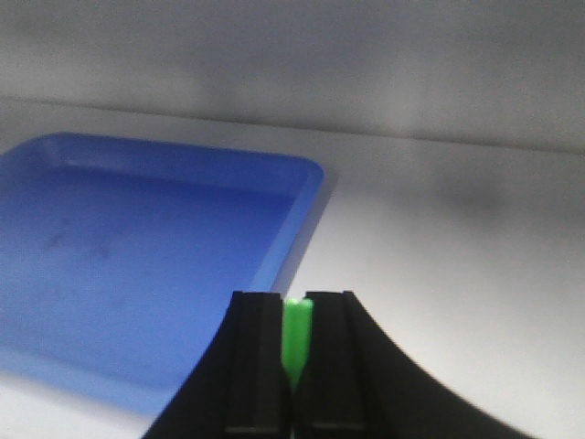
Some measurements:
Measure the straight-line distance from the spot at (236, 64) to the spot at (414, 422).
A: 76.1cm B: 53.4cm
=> B
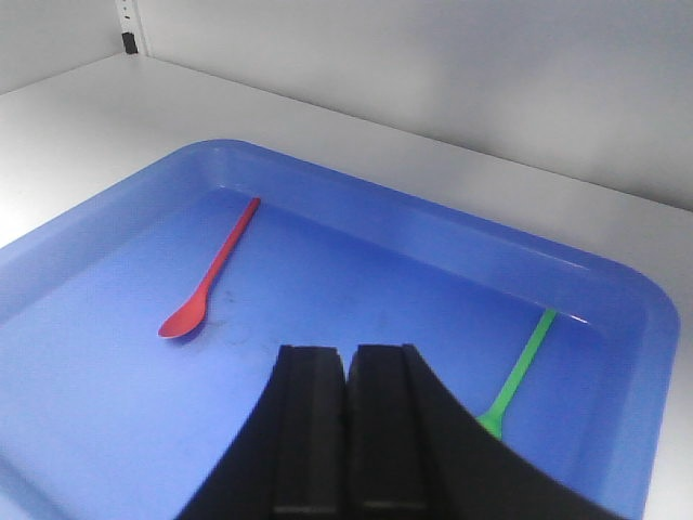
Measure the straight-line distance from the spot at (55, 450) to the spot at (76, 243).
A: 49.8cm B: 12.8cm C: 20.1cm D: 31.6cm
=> B
